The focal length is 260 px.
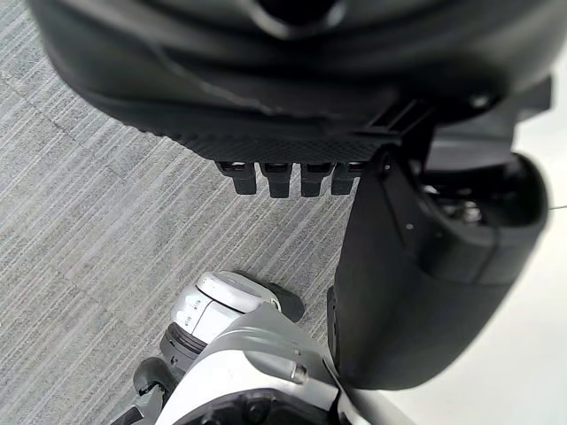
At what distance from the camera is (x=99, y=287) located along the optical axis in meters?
0.544

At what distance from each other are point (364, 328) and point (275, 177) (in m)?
0.079

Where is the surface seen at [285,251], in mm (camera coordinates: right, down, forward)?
(-22, 58, 601)

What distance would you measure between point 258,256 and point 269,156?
0.522 metres

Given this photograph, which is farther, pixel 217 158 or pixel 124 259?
pixel 124 259

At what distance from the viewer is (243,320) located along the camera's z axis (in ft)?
0.524

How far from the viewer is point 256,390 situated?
107 millimetres

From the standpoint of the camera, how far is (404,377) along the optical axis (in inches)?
2.80

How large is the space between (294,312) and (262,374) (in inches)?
19.14

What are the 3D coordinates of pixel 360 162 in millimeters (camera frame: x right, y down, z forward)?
(21, -21, 86)

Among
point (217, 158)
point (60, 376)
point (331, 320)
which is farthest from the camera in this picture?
point (60, 376)

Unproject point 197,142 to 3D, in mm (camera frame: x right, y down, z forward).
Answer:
(-27, -23, 72)

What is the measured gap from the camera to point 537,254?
0.389 m

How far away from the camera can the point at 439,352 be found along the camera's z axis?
0.061 metres

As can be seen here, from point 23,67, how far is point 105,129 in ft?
0.683

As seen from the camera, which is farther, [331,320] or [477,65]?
[331,320]

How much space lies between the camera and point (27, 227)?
52.6 cm

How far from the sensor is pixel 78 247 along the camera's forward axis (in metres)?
0.541

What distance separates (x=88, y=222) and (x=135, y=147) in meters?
0.184

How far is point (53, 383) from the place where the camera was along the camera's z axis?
20.82 inches

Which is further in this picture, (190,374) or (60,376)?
(60,376)

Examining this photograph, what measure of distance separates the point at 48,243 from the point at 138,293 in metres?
0.202

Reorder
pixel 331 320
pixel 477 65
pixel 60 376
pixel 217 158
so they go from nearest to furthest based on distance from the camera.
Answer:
pixel 477 65 → pixel 217 158 → pixel 331 320 → pixel 60 376
